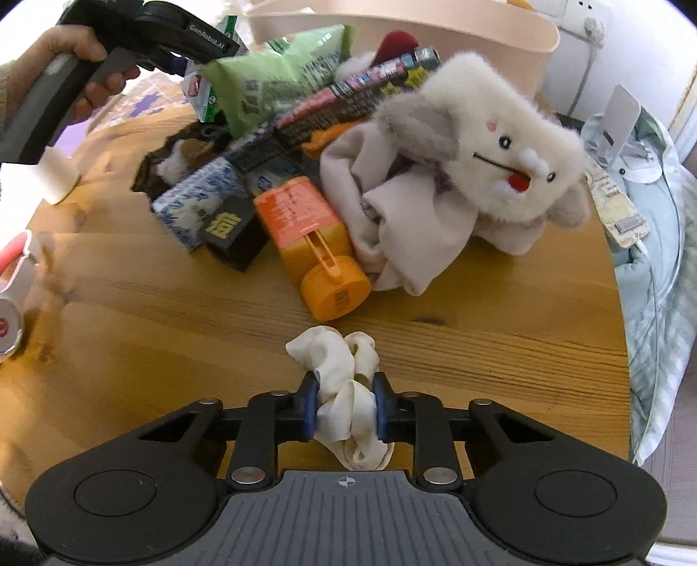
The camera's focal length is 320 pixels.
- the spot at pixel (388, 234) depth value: 0.152 meters
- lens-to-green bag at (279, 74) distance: 0.180 meters
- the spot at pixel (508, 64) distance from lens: 0.156 meters
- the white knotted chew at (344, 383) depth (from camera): 0.121 meters
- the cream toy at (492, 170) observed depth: 0.124 meters
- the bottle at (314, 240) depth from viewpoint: 0.167 meters
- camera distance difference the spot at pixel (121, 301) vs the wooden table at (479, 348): 0.036 meters
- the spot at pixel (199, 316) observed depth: 0.210 meters
